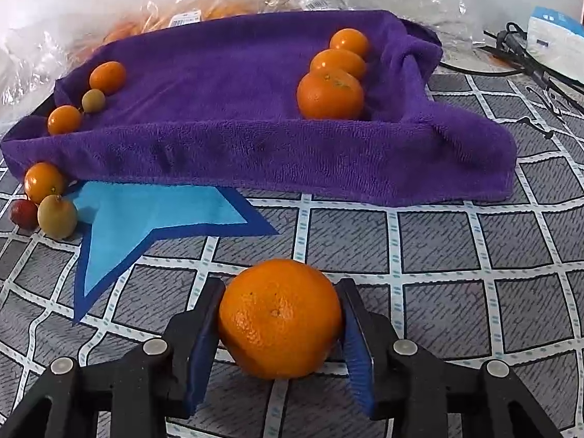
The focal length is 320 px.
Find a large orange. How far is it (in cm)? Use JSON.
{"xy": [280, 319], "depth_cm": 9.0}
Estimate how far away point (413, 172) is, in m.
0.141
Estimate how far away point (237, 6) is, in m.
0.343
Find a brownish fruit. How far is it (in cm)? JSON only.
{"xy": [56, 211], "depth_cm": 15.8}
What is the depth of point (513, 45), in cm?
24.5
